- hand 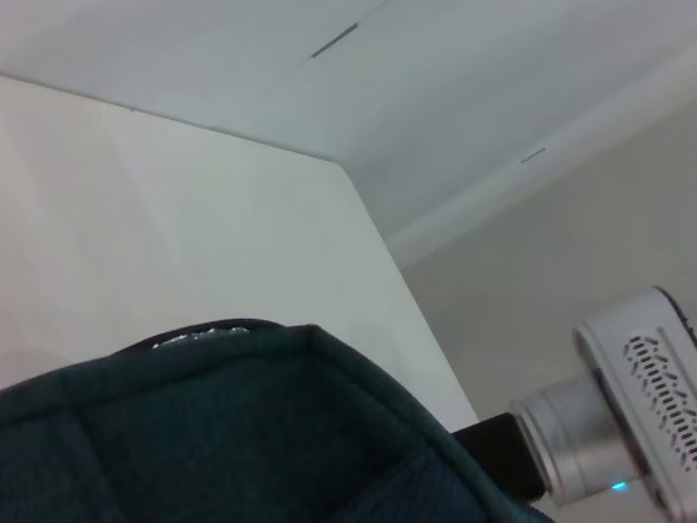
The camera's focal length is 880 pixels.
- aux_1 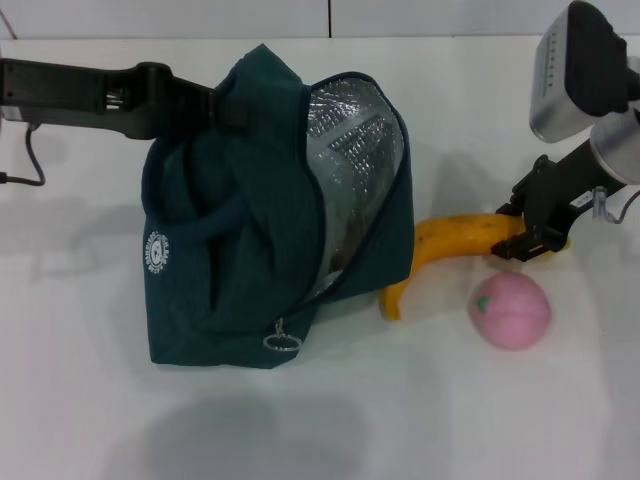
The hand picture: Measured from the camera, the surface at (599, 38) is 89.5 centimeters away.
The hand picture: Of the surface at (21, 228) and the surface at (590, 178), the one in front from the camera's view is the surface at (21, 228).
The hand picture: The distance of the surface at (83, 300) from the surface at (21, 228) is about 4.6 centimeters.
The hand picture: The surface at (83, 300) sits 43.6 centimeters from the camera.
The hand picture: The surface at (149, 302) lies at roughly 48.4 centimeters from the camera.
